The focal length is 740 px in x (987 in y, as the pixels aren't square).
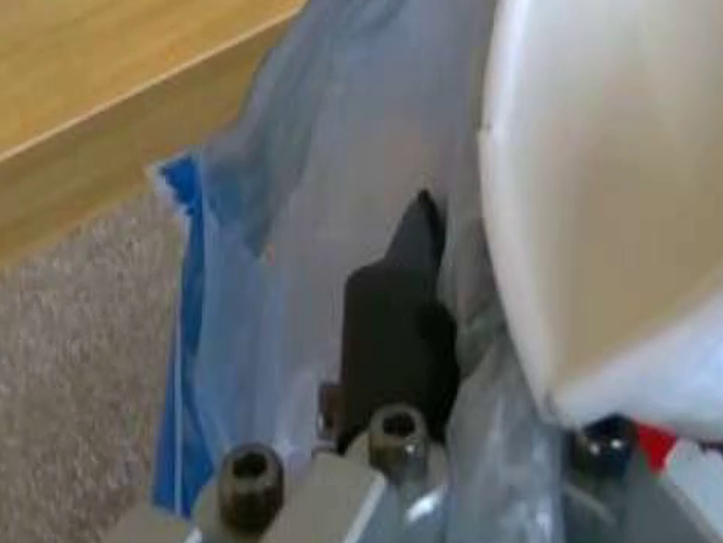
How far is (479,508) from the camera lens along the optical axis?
9.8cm

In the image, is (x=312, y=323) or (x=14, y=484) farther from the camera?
(x=14, y=484)

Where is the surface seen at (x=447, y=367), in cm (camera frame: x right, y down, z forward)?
(1.3, 1.1, 11.3)

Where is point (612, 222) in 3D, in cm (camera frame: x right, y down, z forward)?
(3.9, -0.6, 11.3)

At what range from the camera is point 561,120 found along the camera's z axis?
0.113 metres

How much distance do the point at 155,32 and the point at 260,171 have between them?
0.573 ft

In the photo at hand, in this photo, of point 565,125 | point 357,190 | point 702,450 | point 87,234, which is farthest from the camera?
point 87,234

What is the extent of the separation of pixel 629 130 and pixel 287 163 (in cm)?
7.4

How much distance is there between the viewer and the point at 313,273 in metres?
0.152

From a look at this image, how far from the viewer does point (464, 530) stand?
0.097 meters

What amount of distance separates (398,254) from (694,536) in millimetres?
62

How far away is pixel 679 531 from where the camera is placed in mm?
85

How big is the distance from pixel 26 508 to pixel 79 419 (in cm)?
3.7

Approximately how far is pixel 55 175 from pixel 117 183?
0.042 metres

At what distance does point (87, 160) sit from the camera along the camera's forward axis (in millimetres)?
329

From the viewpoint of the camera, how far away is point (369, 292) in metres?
0.121

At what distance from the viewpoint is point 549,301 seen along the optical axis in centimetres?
10.6

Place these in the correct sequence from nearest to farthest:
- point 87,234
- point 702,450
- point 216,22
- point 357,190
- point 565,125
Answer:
point 702,450 < point 565,125 < point 357,190 < point 216,22 < point 87,234

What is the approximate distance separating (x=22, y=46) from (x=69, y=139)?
0.033 metres

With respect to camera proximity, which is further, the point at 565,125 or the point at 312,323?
the point at 312,323

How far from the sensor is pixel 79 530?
0.342m

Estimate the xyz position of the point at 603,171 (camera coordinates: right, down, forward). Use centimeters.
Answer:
(3.8, -1.2, 11.4)

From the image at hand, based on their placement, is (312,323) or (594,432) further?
(312,323)
